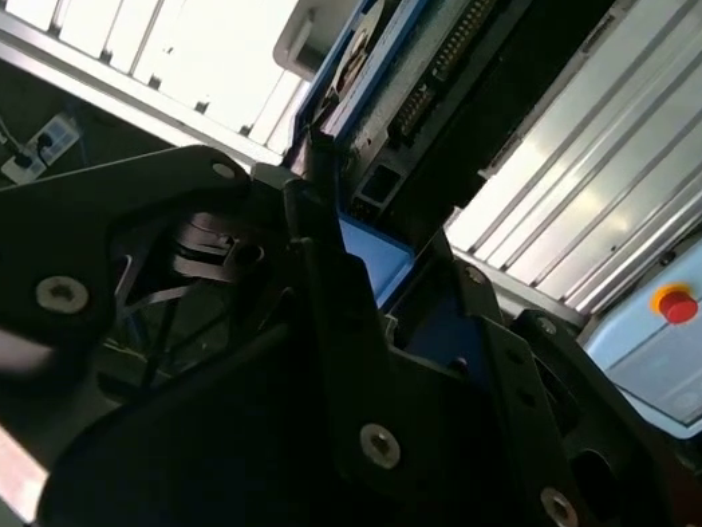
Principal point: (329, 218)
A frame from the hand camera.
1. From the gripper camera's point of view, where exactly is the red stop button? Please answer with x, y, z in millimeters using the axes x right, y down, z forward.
(310, 78, 467)
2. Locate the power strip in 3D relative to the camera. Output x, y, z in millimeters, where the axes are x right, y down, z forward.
(-642, -204, 1282)
